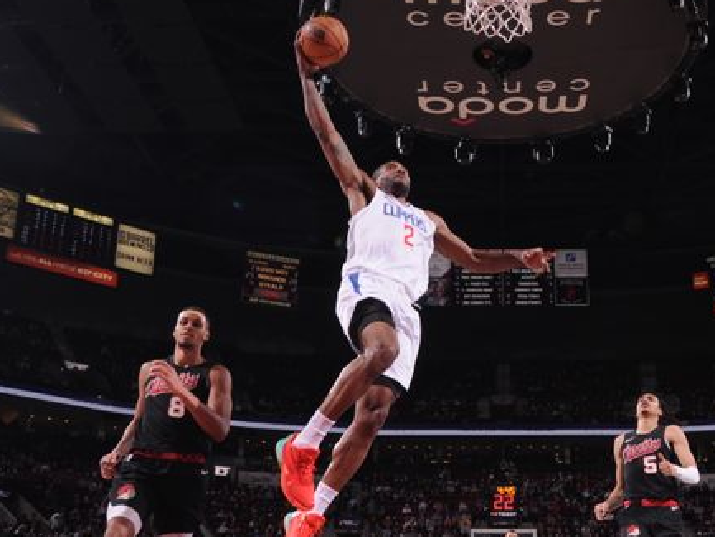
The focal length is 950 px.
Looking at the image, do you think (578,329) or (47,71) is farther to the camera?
(578,329)

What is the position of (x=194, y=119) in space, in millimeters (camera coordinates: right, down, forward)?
(-3990, -3674, 24179)

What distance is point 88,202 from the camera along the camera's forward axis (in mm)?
31642

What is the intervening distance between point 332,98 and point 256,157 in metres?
15.4

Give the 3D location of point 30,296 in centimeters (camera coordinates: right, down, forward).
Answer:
(-1056, 93, 3241)

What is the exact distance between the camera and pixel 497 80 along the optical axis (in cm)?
1269

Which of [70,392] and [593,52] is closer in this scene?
[593,52]

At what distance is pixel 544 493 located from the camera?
101ft

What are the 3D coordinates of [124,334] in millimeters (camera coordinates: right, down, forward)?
(-7886, 2272, 33621)

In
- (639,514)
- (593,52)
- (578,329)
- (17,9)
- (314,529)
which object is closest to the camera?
(314,529)

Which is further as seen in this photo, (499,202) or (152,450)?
(499,202)

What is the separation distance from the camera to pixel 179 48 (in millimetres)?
20634

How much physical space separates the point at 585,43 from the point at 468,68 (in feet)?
5.26

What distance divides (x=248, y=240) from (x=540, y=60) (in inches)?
900

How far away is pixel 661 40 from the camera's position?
11.6 metres

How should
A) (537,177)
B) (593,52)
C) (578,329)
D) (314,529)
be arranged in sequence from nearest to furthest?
1. (314,529)
2. (593,52)
3. (537,177)
4. (578,329)

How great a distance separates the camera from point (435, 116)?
527 inches

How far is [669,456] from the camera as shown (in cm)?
763

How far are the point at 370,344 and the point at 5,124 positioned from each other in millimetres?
24318

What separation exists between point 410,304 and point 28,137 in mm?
24868

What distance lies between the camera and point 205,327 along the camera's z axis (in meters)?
6.49

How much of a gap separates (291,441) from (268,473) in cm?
2858

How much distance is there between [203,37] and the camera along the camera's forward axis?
20.2 metres
